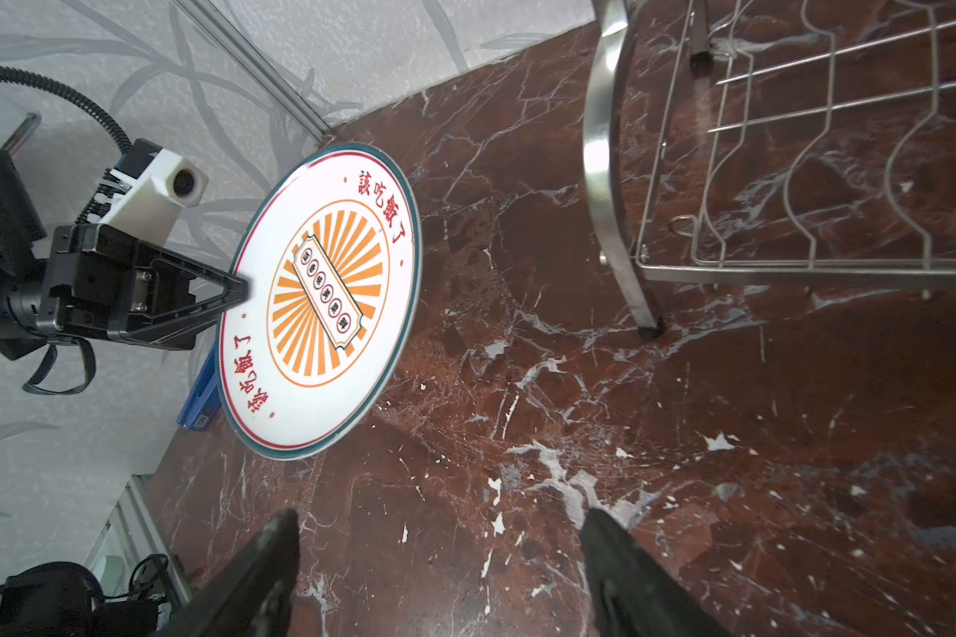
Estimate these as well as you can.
Does shifting the gripper rightward move it toward the dish rack at [808, 180]? Return a boolean.

True

which way to slide the white plate at [327, 255] so it lines up with the gripper, left or right in the photo?

Right

To move toward the white plate at [327, 255], should the gripper go up or down in the image?

Up

